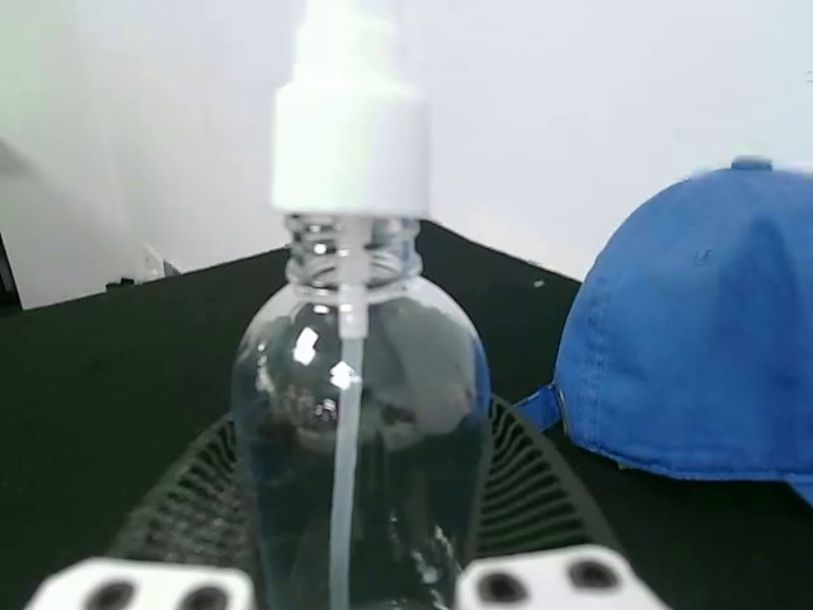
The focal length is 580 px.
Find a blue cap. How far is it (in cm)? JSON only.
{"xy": [692, 336], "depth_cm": 20.5}
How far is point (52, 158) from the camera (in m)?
1.396
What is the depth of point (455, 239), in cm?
43.8
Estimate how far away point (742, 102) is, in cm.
34.0
